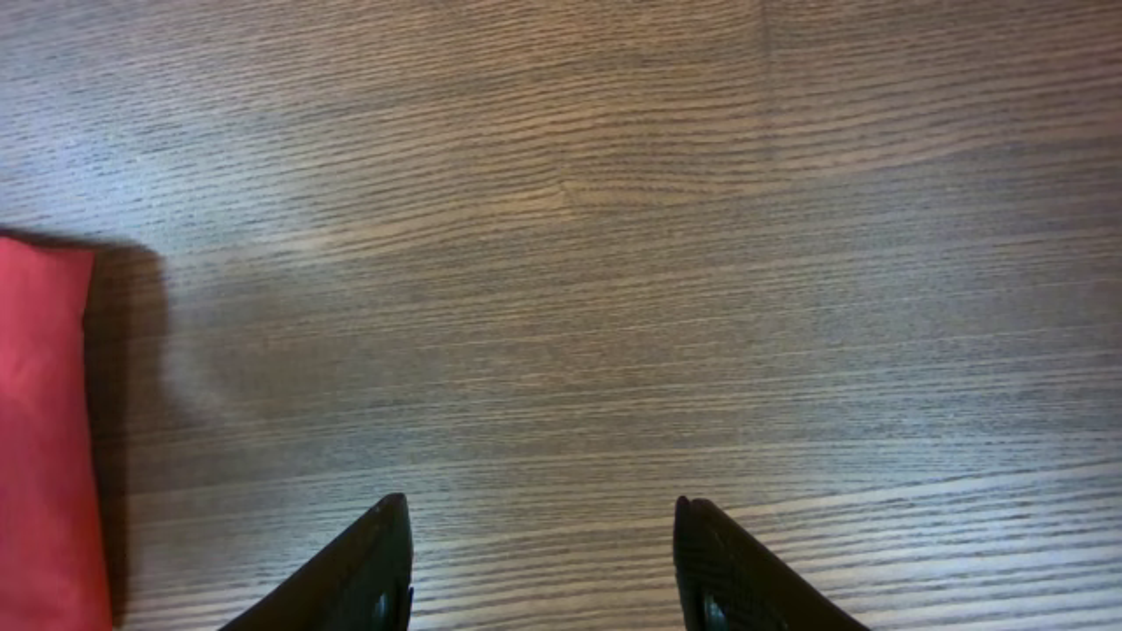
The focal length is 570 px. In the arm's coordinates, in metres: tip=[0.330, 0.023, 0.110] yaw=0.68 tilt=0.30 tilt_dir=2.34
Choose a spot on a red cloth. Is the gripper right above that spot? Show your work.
Red cloth: pixel (53, 558)
Where the gripper would land: (566, 365)
Error right in the image ≈ -0.194 m
Error up in the image ≈ -0.073 m
Image right, in the arm's axes = (cos(yaw), sin(yaw)) = (cos(0.68), sin(0.68)) = (0.778, 0.629)
Image up, in the arm's axes = (-sin(yaw), cos(yaw)) = (-0.629, 0.778)
Move = error right · image right + error up · image up = -0.194 · (0.778, 0.629) + (-0.073) · (-0.629, 0.778) = (-0.105, -0.179) m
New position = tip + move = (0.330, 0.023) + (-0.105, -0.179) = (0.225, -0.156) m
Length of the move = √((-0.105)² + (-0.179)²) = 0.208 m
Lined up (within 0.02 m)? 0.208 ≥ 0.02, so no
